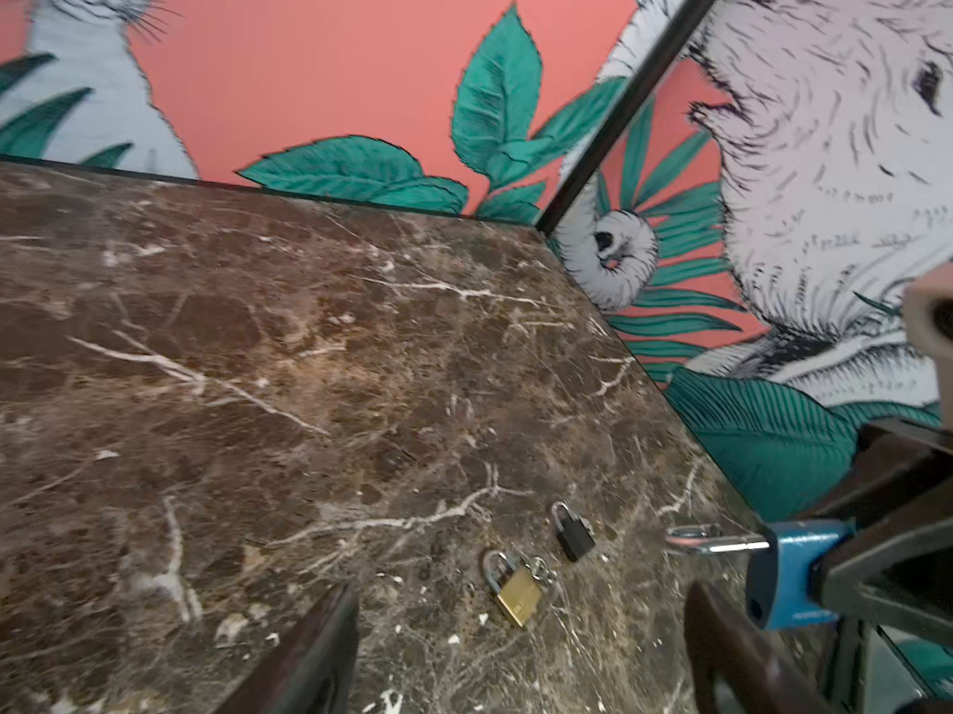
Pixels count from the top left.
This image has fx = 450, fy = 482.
<question>Give the horizontal offset in the image from the fingertips to the brass padlock at (x=519, y=592). Measure in centimetres. Just the number. Count right as positive.</question>
<answer>0.5</answer>
<question>I'd like the distance from the camera to the brass padlock at (x=519, y=592). Measure in centimetres. Just the number.</question>
<answer>35.2</answer>
<question>What is the lateral distance, with direction, from the gripper tips to the small black padlock at (x=572, y=528), in centimetres? Just the number. Use signs: + is right.</question>
<answer>5.6</answer>
<question>Would the hand remain short of the small black padlock at (x=572, y=528) following a 40 centimetres forward move along its axis? Yes or no?</question>
<answer>no</answer>
